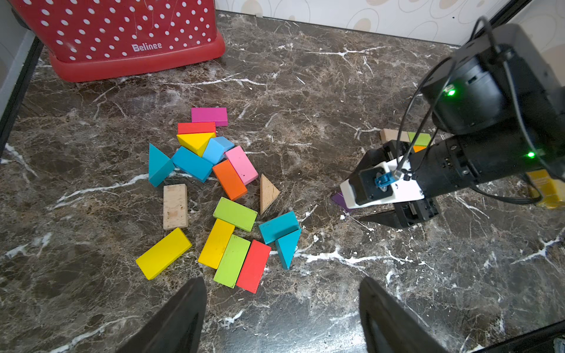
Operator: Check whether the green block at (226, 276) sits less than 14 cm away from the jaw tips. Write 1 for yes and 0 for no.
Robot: 0
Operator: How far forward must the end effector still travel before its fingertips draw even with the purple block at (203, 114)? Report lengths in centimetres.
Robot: 29.4 cm
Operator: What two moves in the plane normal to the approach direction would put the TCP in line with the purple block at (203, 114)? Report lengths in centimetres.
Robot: 13.5 cm left / 2.2 cm up
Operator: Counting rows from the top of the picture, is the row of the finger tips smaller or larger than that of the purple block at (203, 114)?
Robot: larger
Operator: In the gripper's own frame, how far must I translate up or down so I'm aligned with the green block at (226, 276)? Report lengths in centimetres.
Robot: 14.4 cm down
